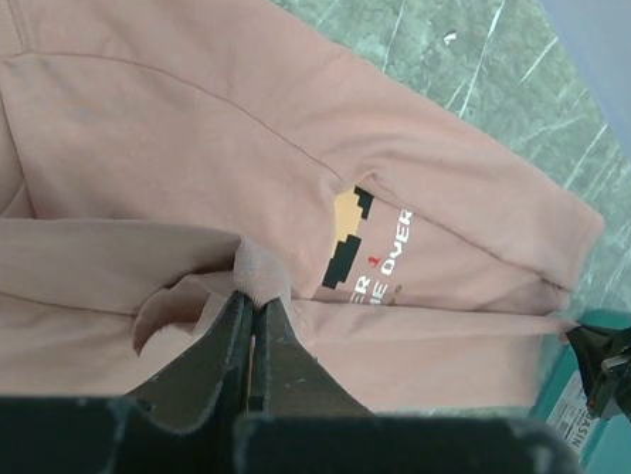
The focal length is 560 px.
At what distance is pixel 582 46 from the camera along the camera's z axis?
517mm

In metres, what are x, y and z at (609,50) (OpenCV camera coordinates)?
(0.262, -0.167, 0.509)

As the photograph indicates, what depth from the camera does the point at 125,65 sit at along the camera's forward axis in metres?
0.26

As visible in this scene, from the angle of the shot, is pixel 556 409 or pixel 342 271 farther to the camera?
pixel 556 409

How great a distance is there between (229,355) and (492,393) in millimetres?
544

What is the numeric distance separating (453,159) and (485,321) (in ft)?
0.53

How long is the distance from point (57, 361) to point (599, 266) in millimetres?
630

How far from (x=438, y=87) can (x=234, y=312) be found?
13.67 inches

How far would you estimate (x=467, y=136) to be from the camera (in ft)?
1.47

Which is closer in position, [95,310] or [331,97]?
[95,310]

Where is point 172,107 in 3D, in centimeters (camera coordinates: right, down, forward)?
(-7.4, -6.7, 28.2)

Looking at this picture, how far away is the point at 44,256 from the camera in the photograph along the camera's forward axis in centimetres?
22.4

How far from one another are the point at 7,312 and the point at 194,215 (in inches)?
4.15

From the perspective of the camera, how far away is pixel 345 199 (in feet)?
1.27

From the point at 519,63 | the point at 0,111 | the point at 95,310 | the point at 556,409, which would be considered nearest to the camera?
the point at 0,111

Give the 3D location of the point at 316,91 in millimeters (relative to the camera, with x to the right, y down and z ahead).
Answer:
(1, -89, 341)

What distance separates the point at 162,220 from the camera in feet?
0.96

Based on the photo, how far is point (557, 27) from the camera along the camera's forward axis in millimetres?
506

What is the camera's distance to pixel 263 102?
319mm

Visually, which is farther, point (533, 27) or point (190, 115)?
point (533, 27)

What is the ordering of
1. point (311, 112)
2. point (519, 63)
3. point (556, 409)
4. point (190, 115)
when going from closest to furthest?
point (190, 115) → point (311, 112) → point (519, 63) → point (556, 409)

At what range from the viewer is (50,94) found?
244mm

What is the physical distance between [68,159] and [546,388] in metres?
0.60
